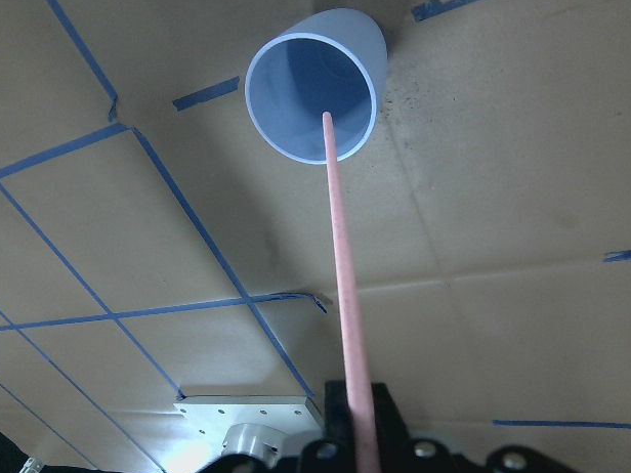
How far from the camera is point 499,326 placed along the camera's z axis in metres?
0.478

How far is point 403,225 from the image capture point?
0.436m

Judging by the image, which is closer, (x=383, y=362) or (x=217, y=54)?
(x=217, y=54)

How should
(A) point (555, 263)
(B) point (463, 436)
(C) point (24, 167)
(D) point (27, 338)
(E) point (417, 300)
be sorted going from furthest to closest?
1. (D) point (27, 338)
2. (B) point (463, 436)
3. (C) point (24, 167)
4. (E) point (417, 300)
5. (A) point (555, 263)

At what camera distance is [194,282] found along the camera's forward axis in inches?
22.85

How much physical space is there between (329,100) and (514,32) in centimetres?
13.1

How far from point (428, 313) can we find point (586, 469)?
0.320m

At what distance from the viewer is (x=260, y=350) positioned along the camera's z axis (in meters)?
0.631

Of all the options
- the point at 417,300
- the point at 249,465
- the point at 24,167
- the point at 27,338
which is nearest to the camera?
the point at 249,465

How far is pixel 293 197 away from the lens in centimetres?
45.3

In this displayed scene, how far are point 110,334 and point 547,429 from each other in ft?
2.014

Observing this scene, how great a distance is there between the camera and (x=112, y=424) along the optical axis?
943mm

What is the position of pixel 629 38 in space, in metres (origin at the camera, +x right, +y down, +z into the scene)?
(0.199, -0.126, 0.293)

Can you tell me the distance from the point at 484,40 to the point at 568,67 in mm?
59

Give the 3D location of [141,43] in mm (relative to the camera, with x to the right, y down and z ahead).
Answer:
(-145, -161, 398)

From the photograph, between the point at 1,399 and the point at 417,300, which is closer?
the point at 417,300

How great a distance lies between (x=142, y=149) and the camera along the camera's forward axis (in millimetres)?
471

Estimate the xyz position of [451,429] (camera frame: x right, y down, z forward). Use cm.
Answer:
(17.8, 25.4, 61.8)

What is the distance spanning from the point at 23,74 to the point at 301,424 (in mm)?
561

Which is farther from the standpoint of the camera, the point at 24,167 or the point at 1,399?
the point at 1,399

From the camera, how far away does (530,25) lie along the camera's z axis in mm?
305

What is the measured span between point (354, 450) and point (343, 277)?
67 millimetres

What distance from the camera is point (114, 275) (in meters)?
0.620
